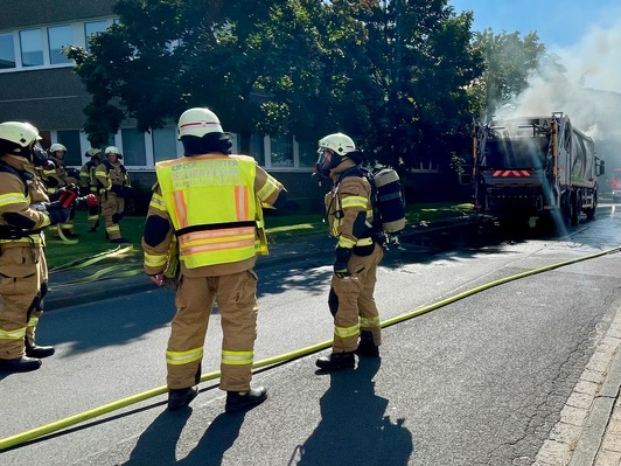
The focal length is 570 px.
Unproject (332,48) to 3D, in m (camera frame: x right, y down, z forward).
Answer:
(0.67, -5.67, 17.62)

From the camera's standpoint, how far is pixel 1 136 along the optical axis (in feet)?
15.5

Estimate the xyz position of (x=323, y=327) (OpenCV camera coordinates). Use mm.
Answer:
(143, 984, 5972)

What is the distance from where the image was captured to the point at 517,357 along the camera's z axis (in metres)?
4.80

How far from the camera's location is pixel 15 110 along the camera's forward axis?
77.0ft

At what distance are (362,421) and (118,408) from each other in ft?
5.35

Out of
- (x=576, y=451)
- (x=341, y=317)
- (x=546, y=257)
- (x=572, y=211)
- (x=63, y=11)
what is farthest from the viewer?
(x=63, y=11)

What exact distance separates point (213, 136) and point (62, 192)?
2425 mm

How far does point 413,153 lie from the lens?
70.4 ft

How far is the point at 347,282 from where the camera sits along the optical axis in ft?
15.1

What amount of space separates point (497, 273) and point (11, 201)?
6.86m

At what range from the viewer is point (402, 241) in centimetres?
1354

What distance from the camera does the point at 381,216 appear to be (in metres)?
4.78

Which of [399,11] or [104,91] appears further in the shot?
[399,11]

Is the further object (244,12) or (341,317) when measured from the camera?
(244,12)

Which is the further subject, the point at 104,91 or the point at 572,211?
the point at 572,211

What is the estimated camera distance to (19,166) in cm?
486

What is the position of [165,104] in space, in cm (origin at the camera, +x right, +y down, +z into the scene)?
(-341, -303, 1374)

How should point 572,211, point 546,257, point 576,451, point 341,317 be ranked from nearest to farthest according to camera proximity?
point 576,451
point 341,317
point 546,257
point 572,211

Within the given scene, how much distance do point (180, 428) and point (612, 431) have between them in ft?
8.59

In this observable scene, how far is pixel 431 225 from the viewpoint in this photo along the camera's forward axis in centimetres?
1707

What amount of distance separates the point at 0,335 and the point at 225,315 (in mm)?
2174

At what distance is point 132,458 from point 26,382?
184 cm
